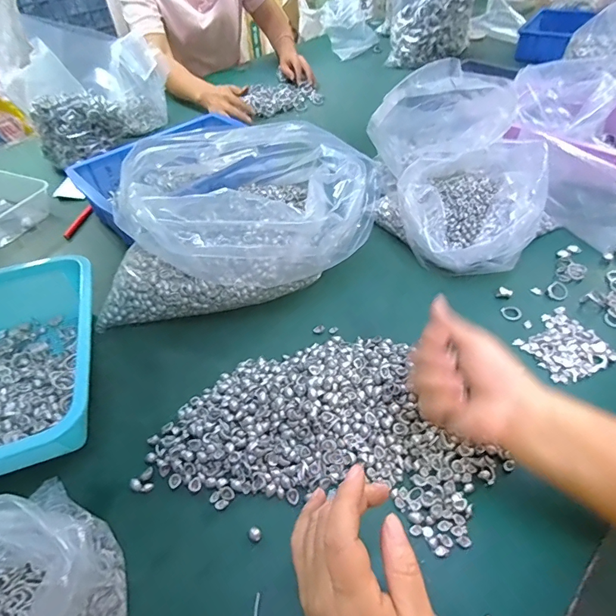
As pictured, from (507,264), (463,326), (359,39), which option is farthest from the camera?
(359,39)

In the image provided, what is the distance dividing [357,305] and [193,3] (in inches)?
39.66

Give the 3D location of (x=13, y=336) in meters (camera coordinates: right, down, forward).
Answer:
(-0.366, 0.036, 0.505)

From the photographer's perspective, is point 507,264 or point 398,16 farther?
point 398,16

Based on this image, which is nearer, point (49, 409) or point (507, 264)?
point (49, 409)

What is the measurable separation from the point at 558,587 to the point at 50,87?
3.349 feet

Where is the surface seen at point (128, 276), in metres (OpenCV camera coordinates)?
(-0.222, -0.039, 0.503)

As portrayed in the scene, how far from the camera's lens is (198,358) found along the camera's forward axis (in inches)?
19.18

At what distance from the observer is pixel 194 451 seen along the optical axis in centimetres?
39.0

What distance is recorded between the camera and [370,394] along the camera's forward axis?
1.345 ft

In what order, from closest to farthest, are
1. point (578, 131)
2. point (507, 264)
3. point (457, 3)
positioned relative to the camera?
point (507, 264) → point (578, 131) → point (457, 3)

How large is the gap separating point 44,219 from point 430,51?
100.8cm

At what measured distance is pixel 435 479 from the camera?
363mm

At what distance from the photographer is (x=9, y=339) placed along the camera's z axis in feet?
1.646

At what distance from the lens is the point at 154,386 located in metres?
0.467

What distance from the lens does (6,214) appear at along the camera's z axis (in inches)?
26.74

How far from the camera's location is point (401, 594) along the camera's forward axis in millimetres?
227

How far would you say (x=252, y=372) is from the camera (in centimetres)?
45.1

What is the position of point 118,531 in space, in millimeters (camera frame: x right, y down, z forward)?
(-164, 193, 352)

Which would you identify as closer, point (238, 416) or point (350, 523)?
point (350, 523)

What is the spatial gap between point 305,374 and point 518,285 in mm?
301

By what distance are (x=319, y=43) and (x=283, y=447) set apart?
1.249 metres

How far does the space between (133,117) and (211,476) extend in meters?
0.833
